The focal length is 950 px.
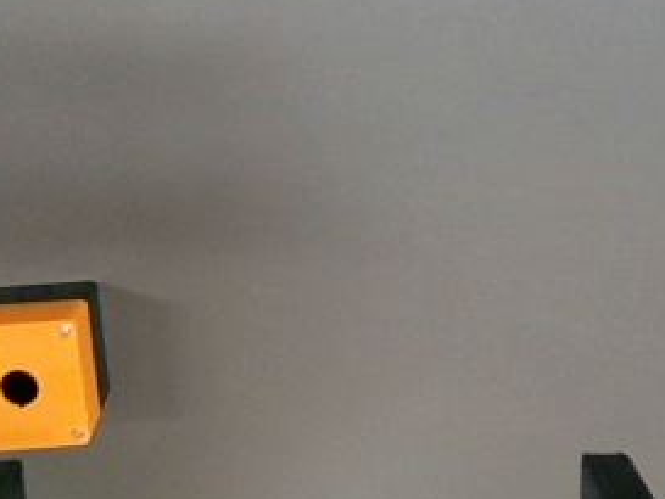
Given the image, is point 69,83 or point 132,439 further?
point 132,439

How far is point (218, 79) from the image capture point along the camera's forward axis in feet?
1.821

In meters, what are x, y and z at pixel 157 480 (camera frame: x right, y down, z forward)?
(-0.114, 0.149, 0.643)

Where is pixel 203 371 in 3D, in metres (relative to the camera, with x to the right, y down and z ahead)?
(-0.082, 0.076, 0.618)

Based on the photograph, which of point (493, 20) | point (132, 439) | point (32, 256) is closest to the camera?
point (493, 20)

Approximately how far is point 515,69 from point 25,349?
1.067ft

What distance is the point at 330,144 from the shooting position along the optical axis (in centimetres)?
57.0

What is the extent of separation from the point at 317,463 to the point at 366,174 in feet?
0.654

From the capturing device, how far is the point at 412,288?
60.3 centimetres

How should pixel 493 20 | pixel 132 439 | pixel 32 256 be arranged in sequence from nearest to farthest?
pixel 493 20, pixel 32 256, pixel 132 439

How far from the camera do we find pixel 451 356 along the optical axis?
2.033ft

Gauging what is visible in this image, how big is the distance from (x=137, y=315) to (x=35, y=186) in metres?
0.102

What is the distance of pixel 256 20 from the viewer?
0.544 meters

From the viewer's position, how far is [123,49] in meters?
0.548

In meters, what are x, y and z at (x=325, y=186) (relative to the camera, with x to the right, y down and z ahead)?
(-0.004, -0.040, 0.579)

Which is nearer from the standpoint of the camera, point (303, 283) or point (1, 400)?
point (1, 400)

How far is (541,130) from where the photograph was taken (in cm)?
57.0

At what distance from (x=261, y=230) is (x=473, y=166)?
0.136 m

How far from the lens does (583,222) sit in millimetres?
591

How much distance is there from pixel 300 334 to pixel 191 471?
0.119m

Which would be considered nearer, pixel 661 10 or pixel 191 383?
pixel 661 10

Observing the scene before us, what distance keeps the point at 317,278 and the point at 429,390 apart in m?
0.107

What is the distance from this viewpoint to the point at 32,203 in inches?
22.74
